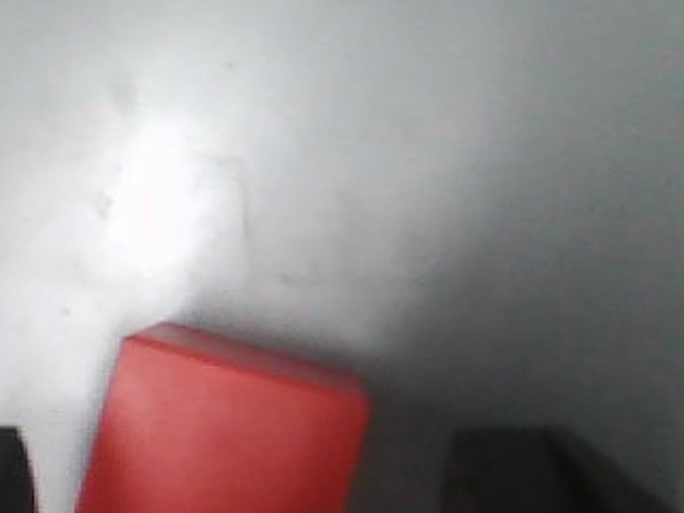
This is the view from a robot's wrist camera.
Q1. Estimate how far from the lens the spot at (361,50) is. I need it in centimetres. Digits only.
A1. 18.7

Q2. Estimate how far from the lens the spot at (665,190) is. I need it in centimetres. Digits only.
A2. 18.7

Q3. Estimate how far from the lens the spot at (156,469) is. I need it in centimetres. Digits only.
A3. 14.9

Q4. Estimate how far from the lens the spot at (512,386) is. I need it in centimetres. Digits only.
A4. 18.7

